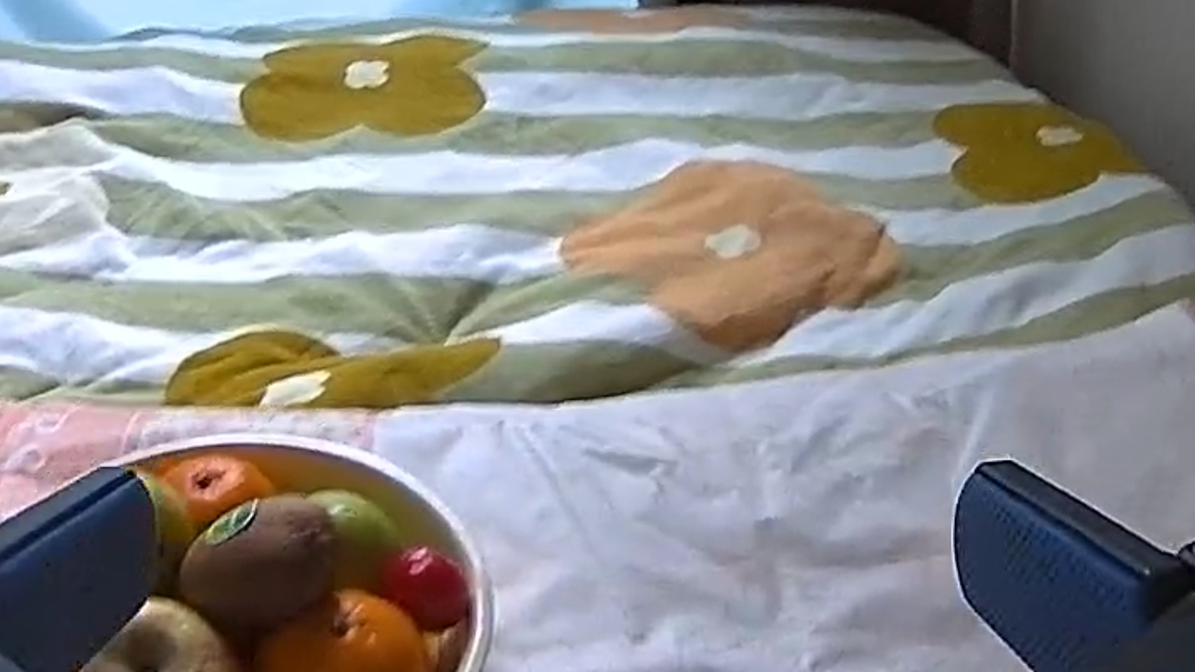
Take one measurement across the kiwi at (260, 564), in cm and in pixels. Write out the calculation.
True span ≈ 4.1 cm
Edge pixels: (229, 510), (290, 616)
Apparent span = √((290 − 229)² + (616 − 510)²) = 122 px
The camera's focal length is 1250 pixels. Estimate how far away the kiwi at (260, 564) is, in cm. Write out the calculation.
Distance = focal length × true span ÷ apparent span = 1250 × 4.1 ÷ 122 = 42.0 cm
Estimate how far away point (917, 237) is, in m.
1.08
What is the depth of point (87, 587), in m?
0.12
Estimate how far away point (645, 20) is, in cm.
152.5
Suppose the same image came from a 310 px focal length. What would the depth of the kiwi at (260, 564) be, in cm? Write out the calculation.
Distance = focal length × true span ÷ apparent span = 310 × 4.1 ÷ 122 = 10.4 cm
